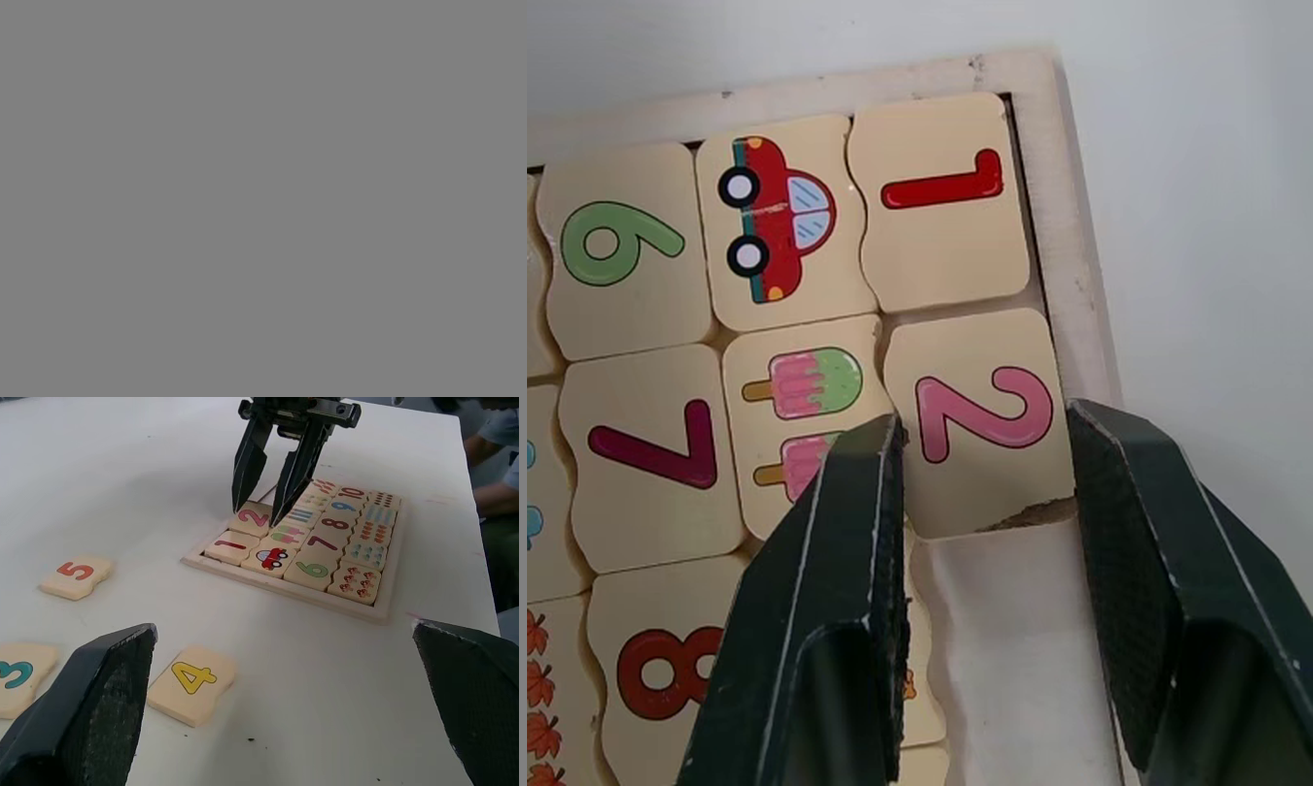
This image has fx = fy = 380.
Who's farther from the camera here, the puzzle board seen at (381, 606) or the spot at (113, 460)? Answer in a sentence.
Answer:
The spot at (113, 460) sits farther back.
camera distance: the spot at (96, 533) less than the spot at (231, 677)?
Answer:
no
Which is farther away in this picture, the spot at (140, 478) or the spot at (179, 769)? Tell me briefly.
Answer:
Farther: the spot at (140, 478)
